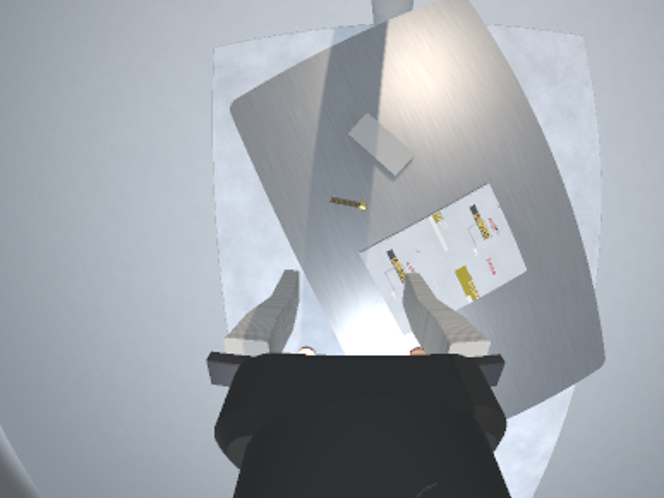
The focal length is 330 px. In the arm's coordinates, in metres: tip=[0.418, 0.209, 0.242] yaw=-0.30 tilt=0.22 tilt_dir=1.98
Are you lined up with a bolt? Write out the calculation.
Bolt: at (349, 203)
Spot straight below the gripper: (371, 226)
Offset right in the image ≈ -0.028 m
Offset up in the image ≈ 0.028 m
Image right, in the arm's axes = (cos(yaw), sin(yaw)) = (cos(-0.30), sin(-0.30)) = (0.955, -0.296)
Image up, in the arm's axes = (-sin(yaw), cos(yaw)) = (0.296, 0.955)
Move = offset right * image right + offset up * image up = -0.028 * (0.955, -0.296) + 0.028 * (0.296, 0.955) = (-0.018, 0.035) m
Target = tip + move = (0.418, 0.209) + (-0.018, 0.035) = (0.400, 0.244) m
Distance to move = sqrt((-0.018)^2 + 0.035^2) = 0.039 m
Lined up (within 0.02 m)? 0.039 >= 0.02, so no
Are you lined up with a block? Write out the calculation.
Block: at (381, 145)
Spot straight below the gripper: (371, 226)
Offset right in the image ≈ 0.010 m
Offset up in the image ≈ 0.099 m
Image right, in the arm's axes = (cos(yaw), sin(yaw)) = (cos(-0.30), sin(-0.30)) = (0.955, -0.296)
Image up, in the arm's axes = (-sin(yaw), cos(yaw)) = (0.296, 0.955)
Move = offset right * image right + offset up * image up = 0.010 * (0.955, -0.296) + 0.099 * (0.296, 0.955) = (0.039, 0.092) m
Target = tip + move = (0.418, 0.209) + (0.039, 0.092) = (0.457, 0.301) m
Distance to move = sqrt(0.039^2 + 0.092^2) = 0.100 m
Lined up (within 0.02 m)? 0.100 >= 0.02, so no
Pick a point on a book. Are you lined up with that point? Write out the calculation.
Book: at (448, 255)
Spot straight below the gripper: (371, 226)
Offset right in the image ≈ 0.097 m
Offset up in the image ≈ -0.031 m
Image right, in the arm's axes = (cos(yaw), sin(yaw)) = (cos(-0.30), sin(-0.30)) = (0.955, -0.296)
Image up, in the arm's axes = (-sin(yaw), cos(yaw)) = (0.296, 0.955)
Move = offset right * image right + offset up * image up = 0.097 * (0.955, -0.296) + (-0.031) * (0.296, 0.955) = (0.083, -0.058) m
Target = tip + move = (0.418, 0.209) + (0.083, -0.058) = (0.501, 0.151) m
Distance to move = sqrt(0.083^2 + (-0.058)^2) = 0.101 m
Lined up (within 0.02 m)? 0.101 >= 0.02, so no
